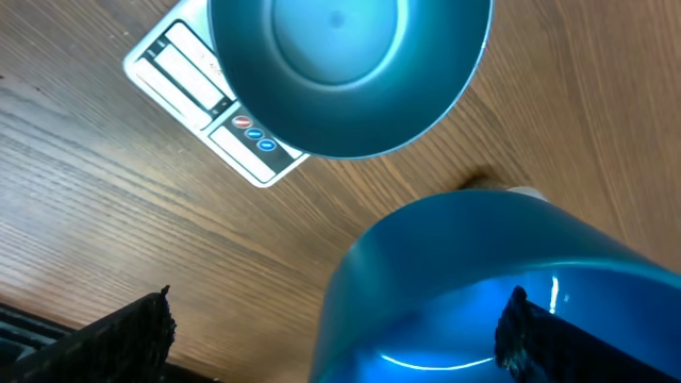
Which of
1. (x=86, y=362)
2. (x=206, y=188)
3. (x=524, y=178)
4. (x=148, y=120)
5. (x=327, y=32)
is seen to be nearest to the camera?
(x=86, y=362)

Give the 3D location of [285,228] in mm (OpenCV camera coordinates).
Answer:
(-61, 38, 376)

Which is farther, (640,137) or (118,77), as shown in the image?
(640,137)

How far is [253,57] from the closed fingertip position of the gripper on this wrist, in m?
0.191

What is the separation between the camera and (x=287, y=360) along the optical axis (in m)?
0.487

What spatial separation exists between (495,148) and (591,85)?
12.9 cm

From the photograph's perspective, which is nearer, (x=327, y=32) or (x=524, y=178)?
(x=327, y=32)

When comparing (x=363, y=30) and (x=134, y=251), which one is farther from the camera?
(x=134, y=251)

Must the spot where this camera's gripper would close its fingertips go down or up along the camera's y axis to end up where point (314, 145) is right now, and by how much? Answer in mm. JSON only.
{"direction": "up", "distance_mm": 66}

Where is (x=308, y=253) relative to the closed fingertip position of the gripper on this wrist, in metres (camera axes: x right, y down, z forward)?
(-0.038, 0.037, 0.307)

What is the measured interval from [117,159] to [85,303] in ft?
0.573

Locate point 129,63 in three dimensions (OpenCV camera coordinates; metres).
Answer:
(-0.156, -0.095, 0.252)

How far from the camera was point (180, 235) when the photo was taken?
0.347m

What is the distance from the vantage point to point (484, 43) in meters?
0.218

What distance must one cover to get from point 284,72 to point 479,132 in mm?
232

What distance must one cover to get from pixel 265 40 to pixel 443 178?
249 mm

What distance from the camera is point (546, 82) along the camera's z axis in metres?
0.371

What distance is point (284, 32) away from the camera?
248mm

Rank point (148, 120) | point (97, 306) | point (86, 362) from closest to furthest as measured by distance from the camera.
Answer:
point (86, 362) < point (148, 120) < point (97, 306)

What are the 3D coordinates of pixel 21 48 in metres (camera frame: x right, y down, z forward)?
(-0.226, -0.102, 0.243)

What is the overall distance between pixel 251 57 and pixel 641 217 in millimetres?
635

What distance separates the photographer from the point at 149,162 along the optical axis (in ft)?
0.998

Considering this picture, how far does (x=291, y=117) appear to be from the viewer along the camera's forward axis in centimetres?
23.8

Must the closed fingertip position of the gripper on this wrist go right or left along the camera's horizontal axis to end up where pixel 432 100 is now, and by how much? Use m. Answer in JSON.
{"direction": "right", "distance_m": 0.066}

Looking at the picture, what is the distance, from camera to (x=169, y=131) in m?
0.296

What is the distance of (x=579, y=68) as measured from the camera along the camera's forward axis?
0.373m

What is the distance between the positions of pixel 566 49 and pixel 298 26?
28.9 centimetres
